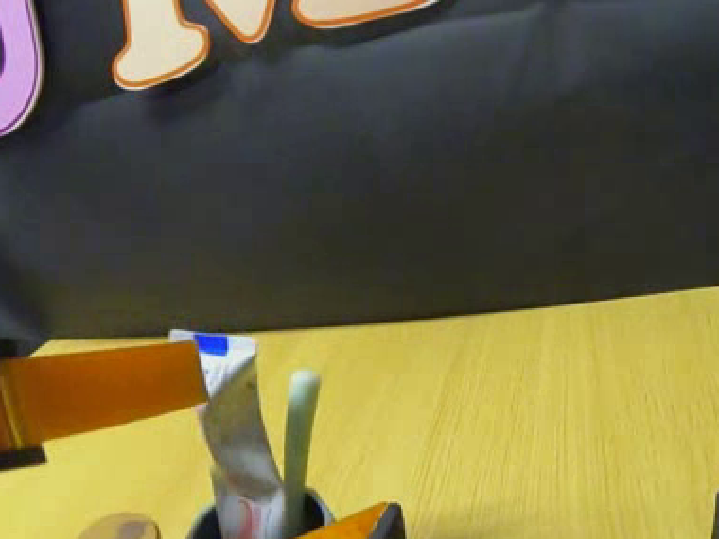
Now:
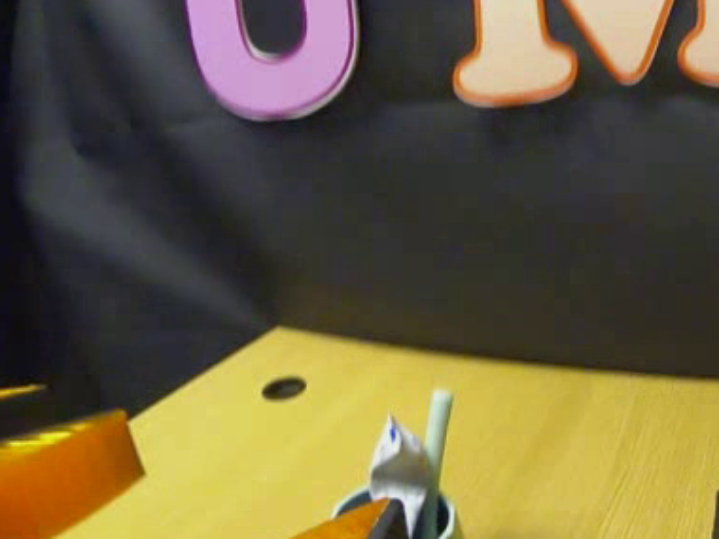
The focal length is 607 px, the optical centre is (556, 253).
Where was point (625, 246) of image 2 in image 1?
[283, 199]
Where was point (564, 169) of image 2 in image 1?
[216, 135]
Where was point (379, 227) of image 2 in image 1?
[86, 221]
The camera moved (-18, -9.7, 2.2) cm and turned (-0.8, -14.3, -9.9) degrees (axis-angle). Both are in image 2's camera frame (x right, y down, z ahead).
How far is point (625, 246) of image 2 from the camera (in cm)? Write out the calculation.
In image 1: (283, 199)
Lens distortion: too large to triangulate
Estimated depth ≈ 59.4 cm
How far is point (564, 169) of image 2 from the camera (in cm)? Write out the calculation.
In image 1: (216, 135)
Lens distortion: too large to triangulate
Estimated depth ≈ 57.6 cm
